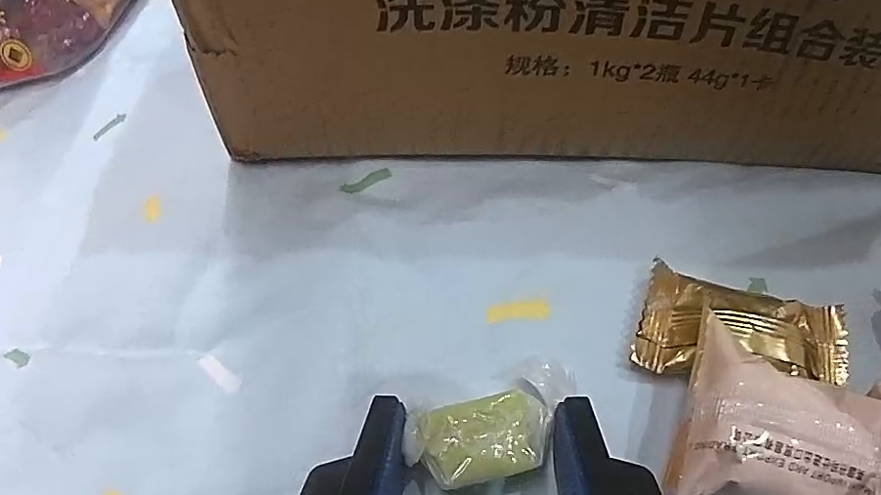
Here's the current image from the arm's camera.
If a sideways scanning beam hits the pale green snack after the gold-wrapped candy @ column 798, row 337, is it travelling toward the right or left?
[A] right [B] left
[B]
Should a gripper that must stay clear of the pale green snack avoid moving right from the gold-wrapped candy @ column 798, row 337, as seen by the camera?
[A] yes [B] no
[B]
